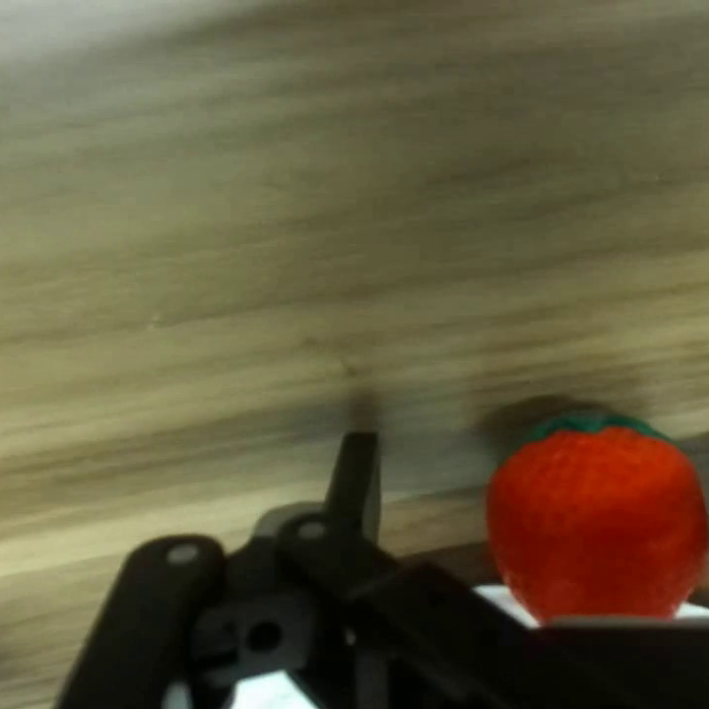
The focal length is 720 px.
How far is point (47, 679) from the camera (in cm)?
20.0
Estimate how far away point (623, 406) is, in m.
0.164
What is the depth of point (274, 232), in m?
0.141
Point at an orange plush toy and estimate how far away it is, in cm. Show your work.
Location: (599, 533)
Opposite edges: (485, 513), (705, 506)
Apparent span = sqrt((705 - 485)^2 + (513 - 506)^2) = 220 px
True span: about 4.4 cm
Distance from the camera = focal length * true span / apparent span = 720 * 4.4 / 220 = 14.4 cm
